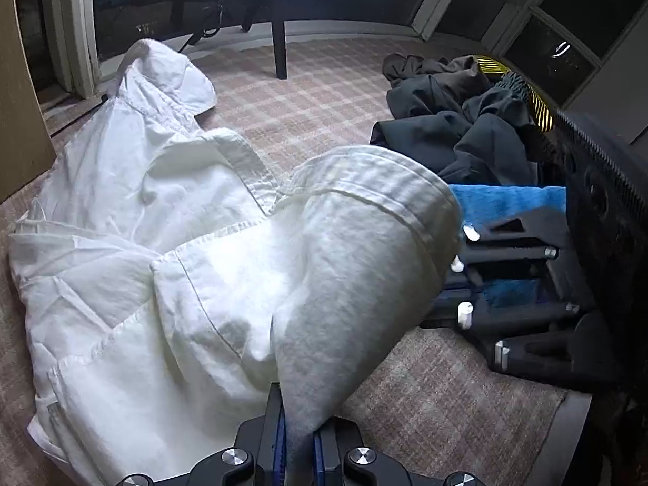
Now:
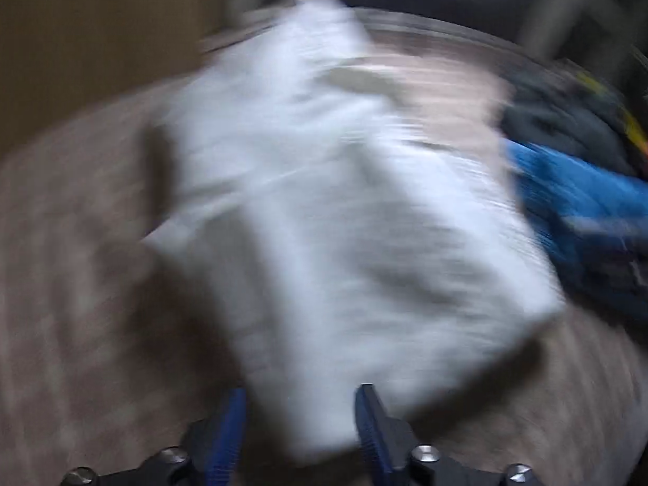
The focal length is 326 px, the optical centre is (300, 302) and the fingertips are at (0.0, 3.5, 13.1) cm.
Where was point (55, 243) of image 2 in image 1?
out of view
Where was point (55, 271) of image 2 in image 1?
out of view
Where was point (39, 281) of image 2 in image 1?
out of view
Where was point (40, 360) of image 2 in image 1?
out of view
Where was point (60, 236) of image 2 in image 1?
out of view
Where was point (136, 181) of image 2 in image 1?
[10, 344]
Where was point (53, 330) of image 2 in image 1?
out of view
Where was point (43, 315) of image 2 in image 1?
out of view
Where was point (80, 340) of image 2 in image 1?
out of view
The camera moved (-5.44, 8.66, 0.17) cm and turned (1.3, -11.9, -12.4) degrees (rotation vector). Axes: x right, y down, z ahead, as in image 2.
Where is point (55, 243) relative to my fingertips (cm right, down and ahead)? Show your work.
Match in image 1: out of view, so can't triangulate
Estimated depth ≈ 22.5 cm
Right of the camera ≈ -21.7 cm
Down from the camera ≈ -5.3 cm
Offset = (right, down, depth) - fingertips = (-21.7, -5.3, 22.5) - (0.0, 3.5, 13.1) = (-21.7, -8.8, 9.4) cm
Would closing now pinch that exact spot? no
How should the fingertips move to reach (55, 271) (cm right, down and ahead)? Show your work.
Match in image 1: out of view, so can't triangulate
Estimated depth ≈ 21.7 cm
Right of the camera ≈ -20.8 cm
Down from the camera ≈ -2.6 cm
Offset = (right, down, depth) - fingertips = (-20.8, -2.6, 21.7) - (0.0, 3.5, 13.1) = (-20.8, -6.1, 8.6) cm
Would closing now pinch that exact spot? no
